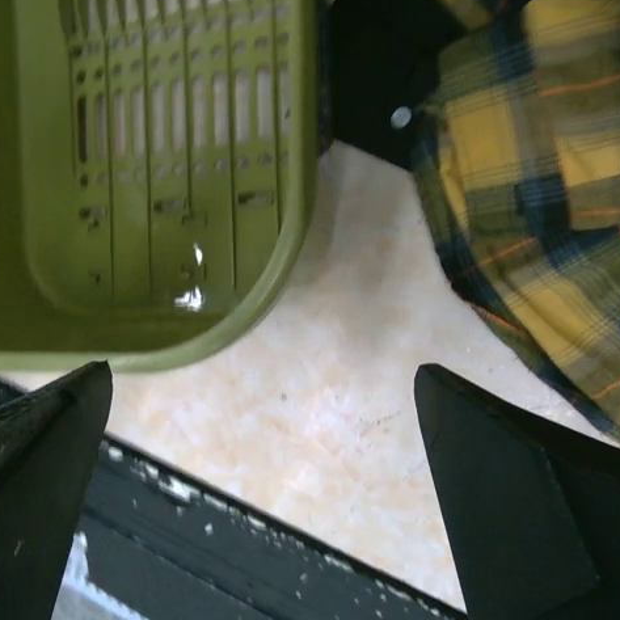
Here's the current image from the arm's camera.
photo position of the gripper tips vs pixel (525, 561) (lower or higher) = Higher.
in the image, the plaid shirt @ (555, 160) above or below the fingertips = Above.
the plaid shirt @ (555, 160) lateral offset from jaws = 15.8 centimetres right.
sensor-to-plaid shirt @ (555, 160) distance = 28.0 centimetres.
